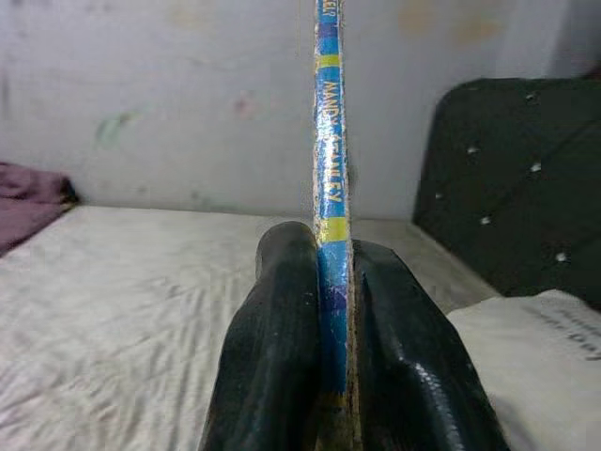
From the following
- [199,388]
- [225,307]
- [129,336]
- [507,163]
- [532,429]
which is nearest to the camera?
[532,429]

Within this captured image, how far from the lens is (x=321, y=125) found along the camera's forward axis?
0.345 ft

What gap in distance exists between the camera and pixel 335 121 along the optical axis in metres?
0.105

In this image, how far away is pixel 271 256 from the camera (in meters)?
0.078

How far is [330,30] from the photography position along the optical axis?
0.393ft

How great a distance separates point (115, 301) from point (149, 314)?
9.4cm

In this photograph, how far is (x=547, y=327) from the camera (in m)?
0.616

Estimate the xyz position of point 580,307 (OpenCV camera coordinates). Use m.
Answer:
(0.516, 0.155, 0.701)

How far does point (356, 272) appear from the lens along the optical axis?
0.265ft

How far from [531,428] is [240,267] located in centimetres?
70.5

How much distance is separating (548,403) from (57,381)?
2.379 feet

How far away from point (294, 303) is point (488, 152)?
117.1 centimetres

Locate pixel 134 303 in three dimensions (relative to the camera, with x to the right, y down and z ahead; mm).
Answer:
(-358, 169, 813)

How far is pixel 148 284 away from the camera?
0.886 m

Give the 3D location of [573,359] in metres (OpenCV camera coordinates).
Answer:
(0.392, 0.196, 0.548)

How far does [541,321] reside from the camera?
0.636m

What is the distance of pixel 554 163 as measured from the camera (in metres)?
0.871

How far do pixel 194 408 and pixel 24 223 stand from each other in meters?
0.822

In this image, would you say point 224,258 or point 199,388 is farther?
point 224,258

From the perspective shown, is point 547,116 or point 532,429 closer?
point 532,429

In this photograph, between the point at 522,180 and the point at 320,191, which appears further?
the point at 522,180

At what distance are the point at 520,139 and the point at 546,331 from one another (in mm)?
553

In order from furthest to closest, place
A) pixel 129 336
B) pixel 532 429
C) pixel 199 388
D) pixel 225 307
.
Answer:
pixel 225 307 > pixel 129 336 > pixel 199 388 > pixel 532 429
